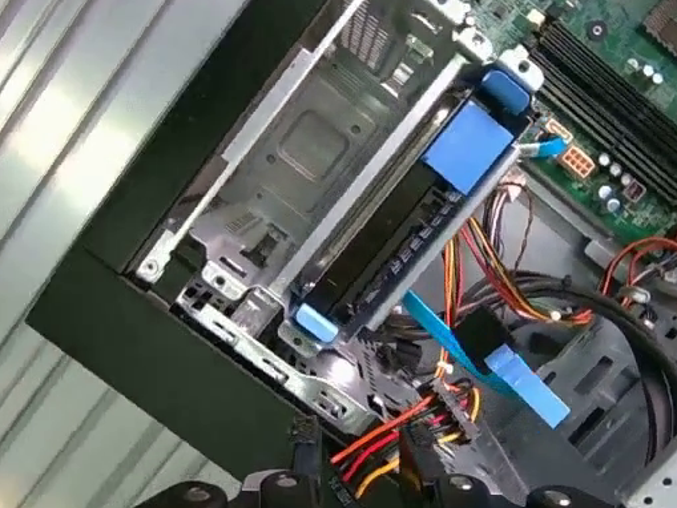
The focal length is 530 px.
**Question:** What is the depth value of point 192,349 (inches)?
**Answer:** 7.0 inches from the camera.

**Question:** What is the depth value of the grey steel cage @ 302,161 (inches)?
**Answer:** 13.2 inches from the camera.

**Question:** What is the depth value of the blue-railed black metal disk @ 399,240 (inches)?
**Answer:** 7.6 inches from the camera.

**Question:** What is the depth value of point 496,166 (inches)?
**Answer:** 7.7 inches from the camera.

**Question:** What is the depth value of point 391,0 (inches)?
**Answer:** 7.3 inches from the camera.

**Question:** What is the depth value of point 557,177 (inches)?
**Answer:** 12.9 inches from the camera.

